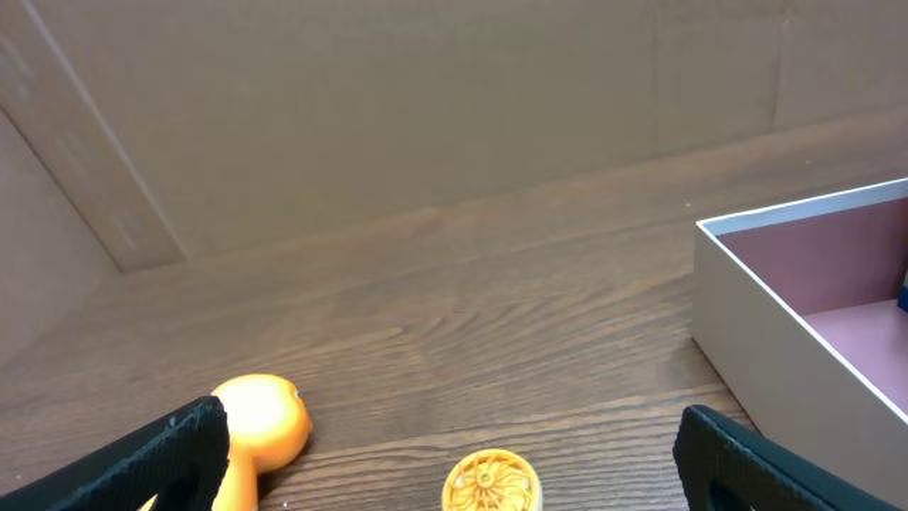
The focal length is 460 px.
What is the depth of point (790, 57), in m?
0.533
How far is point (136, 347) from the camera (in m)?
0.476
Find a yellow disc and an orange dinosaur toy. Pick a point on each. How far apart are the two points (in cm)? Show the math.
Yellow disc: at (491, 486), depth ≈ 23.5 cm
Orange dinosaur toy: at (256, 425), depth ≈ 27.6 cm
Difference across the image ≈ 14.0 cm
Depth difference = 27.6 - 23.5 = 4.1 cm
Total distance = √(difference across the image² + depth difference²) = √(14.0² + 4.1²) = 14.6 cm
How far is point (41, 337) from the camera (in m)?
0.545
